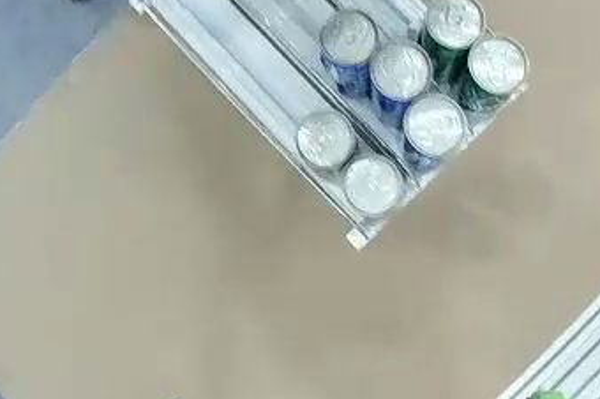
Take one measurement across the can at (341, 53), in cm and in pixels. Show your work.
True size ≈ 4.5 cm
Edge pixels: (320, 53), (373, 53)
Size in the image = 373 - 320 = 53 px
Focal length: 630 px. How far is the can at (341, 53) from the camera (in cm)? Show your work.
Distance from the camera = focal length · true size / size in the image = 630 · 4.5 / 53 = 53.5 cm
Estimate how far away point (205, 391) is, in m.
0.657
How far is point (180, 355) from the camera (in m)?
0.659
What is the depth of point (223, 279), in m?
0.661
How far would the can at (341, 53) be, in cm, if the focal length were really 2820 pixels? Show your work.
Distance from the camera = focal length · true size / size in the image = 2820 · 4.5 / 53 = 239.4 cm
